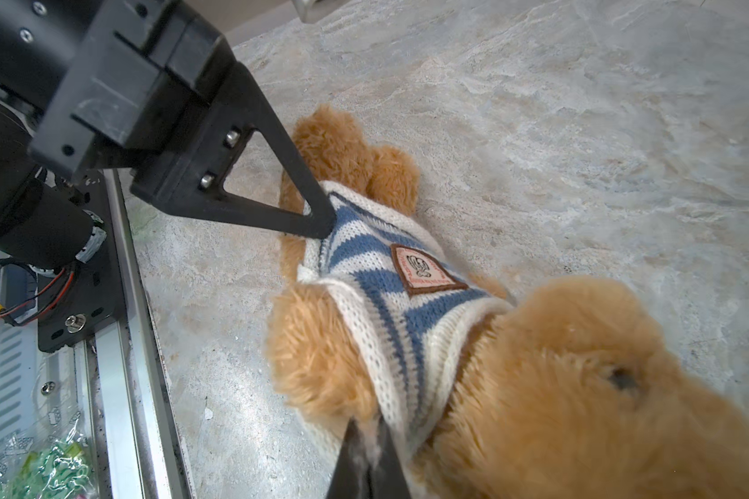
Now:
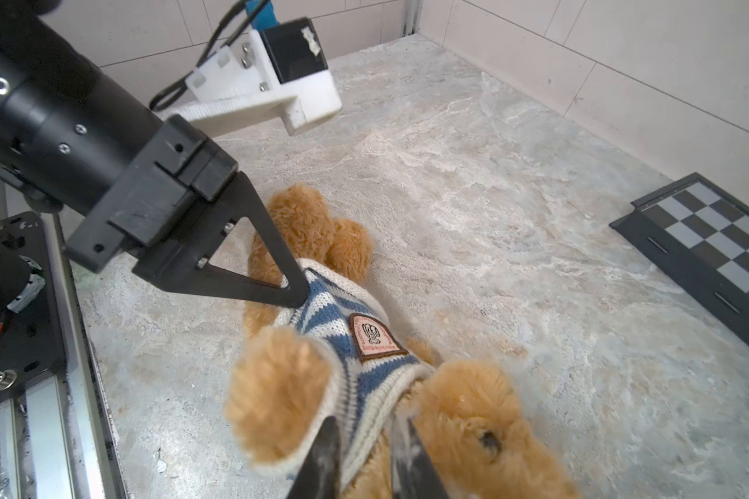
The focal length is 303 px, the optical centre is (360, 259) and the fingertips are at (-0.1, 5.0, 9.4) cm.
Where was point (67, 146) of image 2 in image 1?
[28, 32]
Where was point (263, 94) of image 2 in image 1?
out of view
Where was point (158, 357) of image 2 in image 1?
[205, 309]
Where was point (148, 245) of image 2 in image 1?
[124, 147]
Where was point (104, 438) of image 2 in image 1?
[160, 382]
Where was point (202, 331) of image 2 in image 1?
[245, 284]
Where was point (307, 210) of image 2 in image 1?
[337, 135]
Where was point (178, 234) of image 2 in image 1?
[174, 145]
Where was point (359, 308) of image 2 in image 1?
[401, 240]
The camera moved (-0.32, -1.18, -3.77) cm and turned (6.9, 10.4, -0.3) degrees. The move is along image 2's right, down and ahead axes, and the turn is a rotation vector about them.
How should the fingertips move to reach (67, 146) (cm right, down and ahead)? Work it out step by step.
In image 1: (28, 32)
Lens distortion: small
Without the rotation = (28, 32) rotated by (-6.9, -10.4, 0.3) degrees = (-80, 35)
Shift in x = -80 − 67 = -147 px
Pixels from centre = -80 − 360 = -440 px
Depth = (focal length × move right − pixels from centre × move ahead) / shift = (303 × (-0.32) − (-440) × (-3.77)) / (-147) = (-96.96 − 1658.8) / (-147) = -1755.76 / (-147) = 11.9 cm
Right of the camera ≈ -11.5 cm
Down from the camera ≈ -4.3 cm
Offset = (right, down, depth) − fingertips = (-11.5, -4.3, 11.9) − (-0.1, 5.0, 9.4) = (-11.4, -9.3, 2.5) cm
Between the fingers? no
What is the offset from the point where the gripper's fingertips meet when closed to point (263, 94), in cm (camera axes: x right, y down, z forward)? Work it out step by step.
In image 1: out of view, so can't triangulate
Estimated depth ≈ 15.4 cm
Right of the camera ≈ -4.9 cm
Down from the camera ≈ -7.9 cm
Offset = (right, down, depth) − fingertips = (-4.9, -7.9, 15.4) − (-0.1, 5.0, 9.4) = (-4.8, -12.9, 6.0) cm
Between the fingers? no
